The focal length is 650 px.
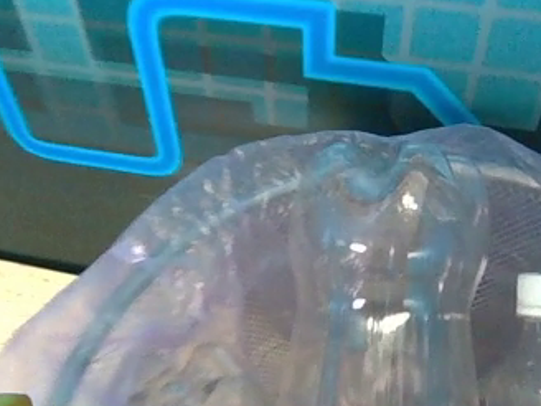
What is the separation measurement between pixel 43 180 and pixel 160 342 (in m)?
0.321

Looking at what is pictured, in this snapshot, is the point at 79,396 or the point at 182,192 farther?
the point at 182,192

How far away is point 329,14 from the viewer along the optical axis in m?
0.328

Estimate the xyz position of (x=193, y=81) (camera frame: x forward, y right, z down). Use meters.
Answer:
(0.387, -0.046, -0.073)

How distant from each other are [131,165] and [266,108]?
12.5 cm

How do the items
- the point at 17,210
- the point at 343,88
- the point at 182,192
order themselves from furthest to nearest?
the point at 17,210
the point at 343,88
the point at 182,192

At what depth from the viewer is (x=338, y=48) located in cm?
34.3

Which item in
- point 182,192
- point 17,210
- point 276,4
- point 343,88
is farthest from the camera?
point 17,210

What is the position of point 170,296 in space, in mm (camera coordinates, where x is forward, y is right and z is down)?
(226, -34, 32)

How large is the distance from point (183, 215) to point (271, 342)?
0.061 m

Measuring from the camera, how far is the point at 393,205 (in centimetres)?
25.4

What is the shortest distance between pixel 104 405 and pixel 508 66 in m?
0.250

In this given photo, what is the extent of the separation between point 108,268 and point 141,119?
0.711 ft

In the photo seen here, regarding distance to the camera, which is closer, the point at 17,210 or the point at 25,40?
the point at 25,40

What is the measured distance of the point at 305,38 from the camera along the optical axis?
34.4 centimetres

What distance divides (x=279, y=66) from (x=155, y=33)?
7.3 centimetres

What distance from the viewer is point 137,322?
0.706 ft

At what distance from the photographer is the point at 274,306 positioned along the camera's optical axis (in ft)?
0.860

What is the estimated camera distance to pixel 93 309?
8.37 inches

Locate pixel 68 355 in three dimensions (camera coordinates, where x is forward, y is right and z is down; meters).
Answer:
(0.203, -0.062, 0.047)

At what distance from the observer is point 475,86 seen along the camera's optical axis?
338 mm

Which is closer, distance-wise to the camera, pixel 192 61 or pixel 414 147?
pixel 414 147

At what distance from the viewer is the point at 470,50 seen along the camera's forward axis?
0.322 meters
